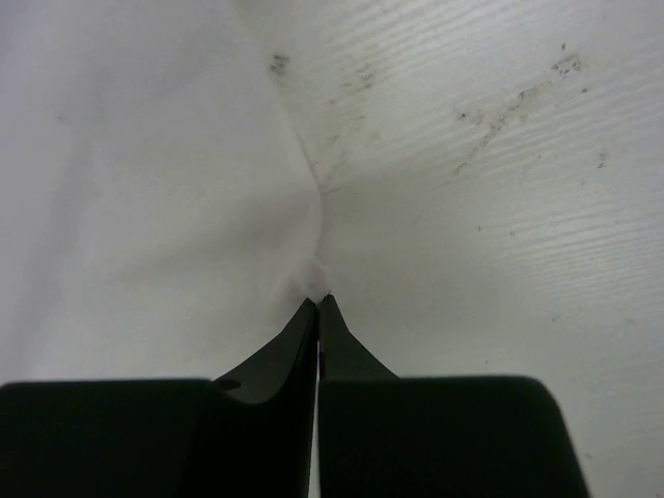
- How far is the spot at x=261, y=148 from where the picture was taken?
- 15.6 cm
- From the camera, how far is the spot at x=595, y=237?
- 14.8 cm
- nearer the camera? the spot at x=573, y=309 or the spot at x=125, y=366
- The spot at x=573, y=309
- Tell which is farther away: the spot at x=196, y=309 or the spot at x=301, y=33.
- The spot at x=196, y=309
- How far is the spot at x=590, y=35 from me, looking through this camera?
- 12.9 cm
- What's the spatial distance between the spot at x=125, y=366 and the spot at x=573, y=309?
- 20.4 cm
